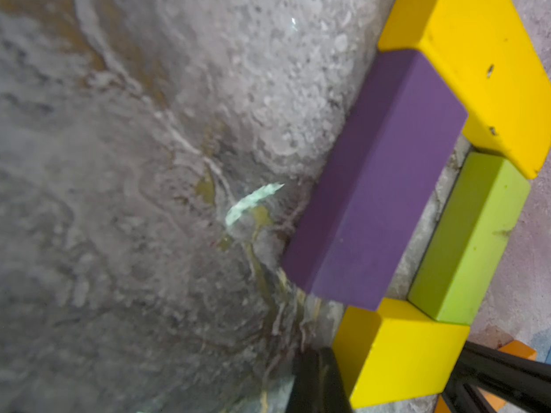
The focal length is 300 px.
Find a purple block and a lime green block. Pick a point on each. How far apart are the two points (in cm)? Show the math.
Purple block: pixel (393, 147), depth ≈ 7.2 cm
Lime green block: pixel (490, 191), depth ≈ 10.6 cm
Gap across the image ≈ 4.4 cm
Depth gap = 10.6 - 7.2 = 3.4 cm
Straight-line distance = √(gap across the image² + depth gap²) = √(4.4² + 3.4²) = 5.6 cm
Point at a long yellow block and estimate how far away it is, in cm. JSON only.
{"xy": [455, 19], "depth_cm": 7.2}
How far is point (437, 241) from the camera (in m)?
0.115
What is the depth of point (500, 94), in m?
0.091
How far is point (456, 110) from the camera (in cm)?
8.2
